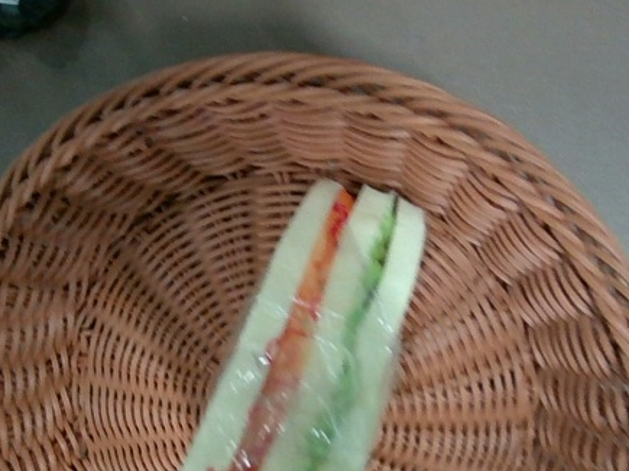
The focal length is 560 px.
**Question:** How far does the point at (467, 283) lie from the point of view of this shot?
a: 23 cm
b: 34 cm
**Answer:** a: 23 cm

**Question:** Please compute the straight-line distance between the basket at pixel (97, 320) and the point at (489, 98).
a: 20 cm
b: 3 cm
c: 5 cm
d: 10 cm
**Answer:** a: 20 cm

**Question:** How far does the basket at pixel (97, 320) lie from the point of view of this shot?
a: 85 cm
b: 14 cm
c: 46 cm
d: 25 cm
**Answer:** d: 25 cm

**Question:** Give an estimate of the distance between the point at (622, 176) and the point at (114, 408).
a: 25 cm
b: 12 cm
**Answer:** a: 25 cm

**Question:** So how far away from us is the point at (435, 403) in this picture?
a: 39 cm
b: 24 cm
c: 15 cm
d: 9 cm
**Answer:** b: 24 cm

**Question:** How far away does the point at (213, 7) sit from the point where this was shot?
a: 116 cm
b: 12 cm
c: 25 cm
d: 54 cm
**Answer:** c: 25 cm

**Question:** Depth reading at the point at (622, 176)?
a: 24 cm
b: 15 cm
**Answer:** a: 24 cm

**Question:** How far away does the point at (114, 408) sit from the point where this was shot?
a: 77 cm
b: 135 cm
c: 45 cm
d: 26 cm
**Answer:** d: 26 cm

